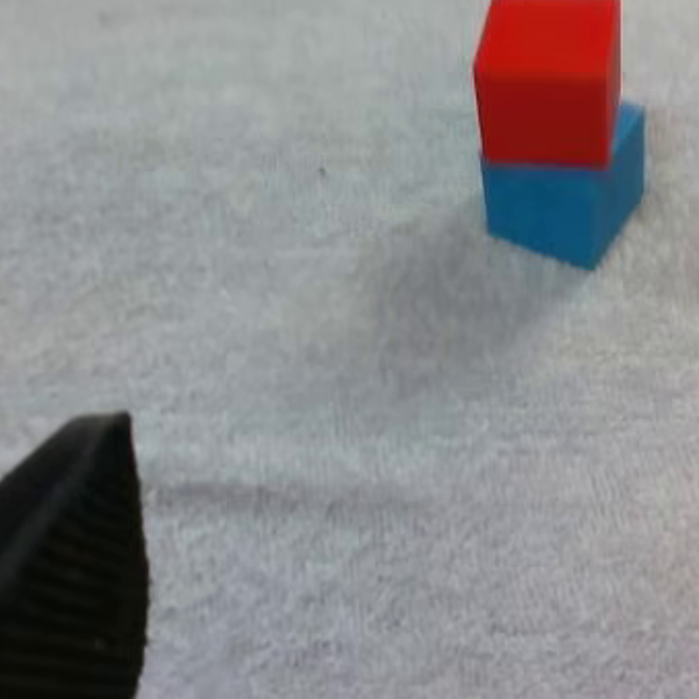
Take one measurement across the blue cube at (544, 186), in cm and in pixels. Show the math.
True size ≈ 5.4 cm
Edges: (483, 186), (642, 186)
Size in pixels = 642 - 483 = 159 px
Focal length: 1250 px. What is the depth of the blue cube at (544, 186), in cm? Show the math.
Depth = focal length · true size / size in pixels = 1250 · 5.4 / 159 = 42.5 cm
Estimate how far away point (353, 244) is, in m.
0.422
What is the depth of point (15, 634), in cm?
8.7
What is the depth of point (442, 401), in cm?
37.4
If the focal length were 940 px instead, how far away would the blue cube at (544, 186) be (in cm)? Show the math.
Depth = focal length · true size / size in pixels = 940 · 5.4 / 159 = 31.9 cm
